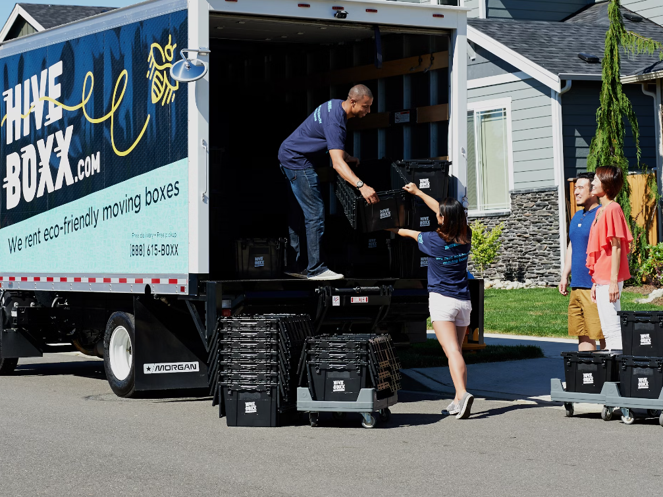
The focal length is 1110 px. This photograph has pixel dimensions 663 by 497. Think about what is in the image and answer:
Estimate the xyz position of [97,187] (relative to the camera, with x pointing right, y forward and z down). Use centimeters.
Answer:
(-240, 1138, -63)

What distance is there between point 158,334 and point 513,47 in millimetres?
14021

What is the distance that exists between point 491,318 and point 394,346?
6981 mm

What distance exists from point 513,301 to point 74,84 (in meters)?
10.4

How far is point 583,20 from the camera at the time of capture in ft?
88.3

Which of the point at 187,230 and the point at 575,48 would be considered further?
the point at 575,48

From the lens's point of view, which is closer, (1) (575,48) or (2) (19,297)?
(2) (19,297)

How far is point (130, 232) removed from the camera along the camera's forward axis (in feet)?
35.4

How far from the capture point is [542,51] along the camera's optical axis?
905 inches

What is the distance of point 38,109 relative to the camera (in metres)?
12.3

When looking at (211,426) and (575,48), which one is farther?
(575,48)

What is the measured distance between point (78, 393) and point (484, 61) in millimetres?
14310

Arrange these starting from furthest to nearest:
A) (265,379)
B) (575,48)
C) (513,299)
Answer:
(575,48) > (513,299) > (265,379)

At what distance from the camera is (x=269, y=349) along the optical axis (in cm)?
922

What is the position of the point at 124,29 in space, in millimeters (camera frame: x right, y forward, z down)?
(-2015, 10804, -2130)

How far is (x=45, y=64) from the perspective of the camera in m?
12.1

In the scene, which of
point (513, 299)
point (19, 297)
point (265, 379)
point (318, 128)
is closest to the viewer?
point (265, 379)

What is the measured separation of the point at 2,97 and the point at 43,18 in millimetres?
18696

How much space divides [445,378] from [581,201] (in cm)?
292

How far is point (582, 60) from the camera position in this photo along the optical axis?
22.8 metres

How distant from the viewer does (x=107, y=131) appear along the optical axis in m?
11.2

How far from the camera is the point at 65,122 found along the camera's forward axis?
38.9 feet

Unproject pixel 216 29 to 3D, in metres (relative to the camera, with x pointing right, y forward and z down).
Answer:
(-1.25, 12.06, -2.39)
